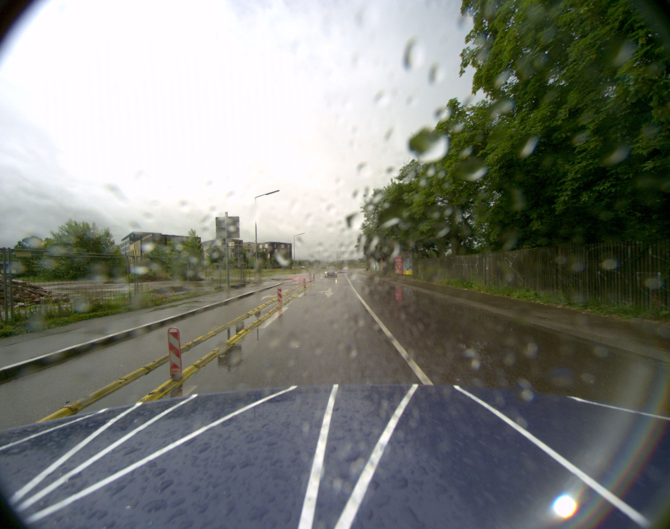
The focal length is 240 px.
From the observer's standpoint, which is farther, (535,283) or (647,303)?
(535,283)

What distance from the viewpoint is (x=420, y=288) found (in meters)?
15.3

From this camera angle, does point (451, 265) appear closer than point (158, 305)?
No

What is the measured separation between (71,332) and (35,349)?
4.51ft

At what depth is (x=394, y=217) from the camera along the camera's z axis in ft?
72.8

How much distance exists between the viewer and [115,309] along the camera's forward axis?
8.21 metres

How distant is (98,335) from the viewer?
5.89 meters

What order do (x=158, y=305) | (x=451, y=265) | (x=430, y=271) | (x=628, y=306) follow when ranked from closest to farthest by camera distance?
(x=628, y=306) < (x=158, y=305) < (x=451, y=265) < (x=430, y=271)

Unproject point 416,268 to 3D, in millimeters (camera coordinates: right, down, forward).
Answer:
(7754, 120, 22814)

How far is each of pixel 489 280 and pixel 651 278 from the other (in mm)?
5619

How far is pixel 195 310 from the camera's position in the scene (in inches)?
369

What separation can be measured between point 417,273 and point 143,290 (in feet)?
67.0

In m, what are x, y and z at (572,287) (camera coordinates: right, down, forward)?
(7.66, 0.67, 7.64)

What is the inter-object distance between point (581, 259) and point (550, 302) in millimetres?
1561

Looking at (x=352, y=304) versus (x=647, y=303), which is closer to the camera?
(x=647, y=303)

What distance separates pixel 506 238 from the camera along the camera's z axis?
8519 millimetres

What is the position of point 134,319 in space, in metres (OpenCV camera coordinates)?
(-6.61, 1.71, 7.68)

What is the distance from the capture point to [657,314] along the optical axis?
5.38 m

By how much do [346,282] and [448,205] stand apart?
1078cm

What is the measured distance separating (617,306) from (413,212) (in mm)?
11062

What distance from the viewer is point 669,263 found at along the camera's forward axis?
215 inches

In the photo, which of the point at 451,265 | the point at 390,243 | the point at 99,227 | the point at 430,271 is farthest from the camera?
the point at 99,227

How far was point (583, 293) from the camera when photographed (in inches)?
287
